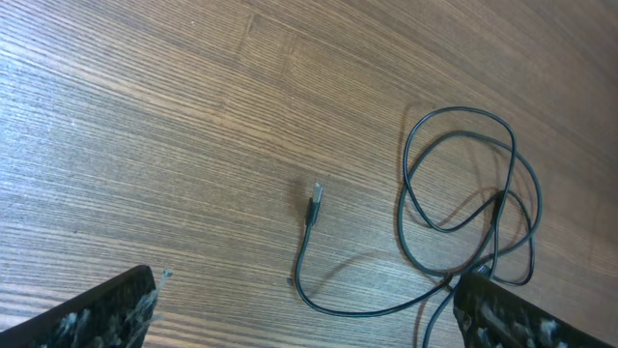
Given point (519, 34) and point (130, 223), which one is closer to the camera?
point (130, 223)

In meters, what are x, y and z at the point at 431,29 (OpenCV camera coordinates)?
(0.123, -0.146, 0.314)

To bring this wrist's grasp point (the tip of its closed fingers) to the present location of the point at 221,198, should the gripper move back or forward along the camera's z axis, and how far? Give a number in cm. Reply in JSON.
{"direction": "forward", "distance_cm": 12.4}

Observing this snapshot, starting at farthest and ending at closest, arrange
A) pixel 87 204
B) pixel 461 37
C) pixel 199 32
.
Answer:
pixel 461 37
pixel 199 32
pixel 87 204

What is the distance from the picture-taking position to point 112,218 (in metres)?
0.192

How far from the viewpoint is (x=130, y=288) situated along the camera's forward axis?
0.082m

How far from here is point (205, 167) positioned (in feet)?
0.711

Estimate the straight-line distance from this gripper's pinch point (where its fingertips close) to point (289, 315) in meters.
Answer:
0.155

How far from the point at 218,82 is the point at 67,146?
0.102 meters

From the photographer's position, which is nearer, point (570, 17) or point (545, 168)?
point (545, 168)

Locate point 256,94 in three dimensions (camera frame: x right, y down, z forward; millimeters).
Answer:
(-40, -60, 236)

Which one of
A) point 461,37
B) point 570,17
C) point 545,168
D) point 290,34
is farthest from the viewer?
point 570,17

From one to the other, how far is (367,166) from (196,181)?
139mm

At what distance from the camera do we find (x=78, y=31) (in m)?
0.193

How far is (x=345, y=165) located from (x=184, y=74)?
13.9 cm

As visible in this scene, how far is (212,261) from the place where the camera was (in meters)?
0.214

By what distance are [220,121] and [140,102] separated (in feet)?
0.170

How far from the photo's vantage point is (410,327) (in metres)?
0.275

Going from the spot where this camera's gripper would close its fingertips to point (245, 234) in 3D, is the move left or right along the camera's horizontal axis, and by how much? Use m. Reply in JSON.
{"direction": "left", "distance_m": 0.044}

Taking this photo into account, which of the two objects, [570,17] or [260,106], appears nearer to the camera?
[260,106]

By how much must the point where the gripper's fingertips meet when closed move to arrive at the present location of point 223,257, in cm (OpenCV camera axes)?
(-5.8, 2.4, 12.2)

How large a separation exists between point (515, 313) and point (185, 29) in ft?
0.789

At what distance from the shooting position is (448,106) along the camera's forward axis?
314 millimetres

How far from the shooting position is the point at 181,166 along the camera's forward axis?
211mm

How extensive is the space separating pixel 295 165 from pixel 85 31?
162mm

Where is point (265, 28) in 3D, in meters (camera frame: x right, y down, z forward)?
(-0.034, -0.114, 0.243)

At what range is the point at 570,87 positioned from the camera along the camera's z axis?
40.5 cm
